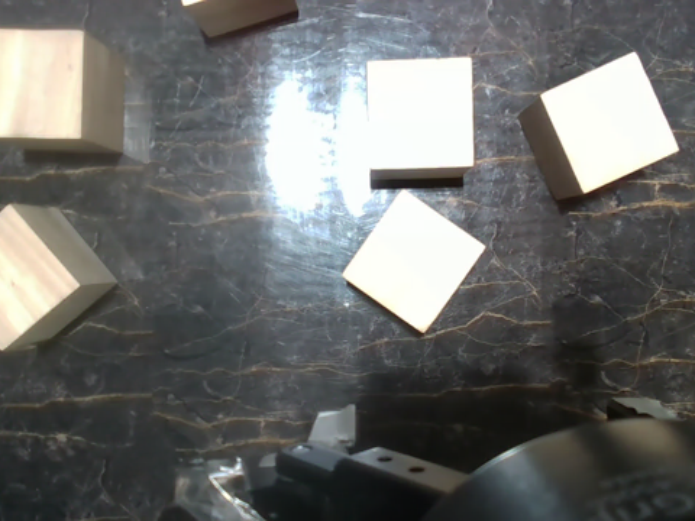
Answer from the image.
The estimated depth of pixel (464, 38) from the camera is 420mm.
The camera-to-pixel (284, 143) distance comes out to 425mm.
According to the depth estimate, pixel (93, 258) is 421mm from the camera.
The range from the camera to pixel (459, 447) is 425mm.
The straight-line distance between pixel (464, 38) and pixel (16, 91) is 266mm.
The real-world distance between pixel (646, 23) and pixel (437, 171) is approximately 172mm.
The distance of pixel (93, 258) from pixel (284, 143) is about 141mm.
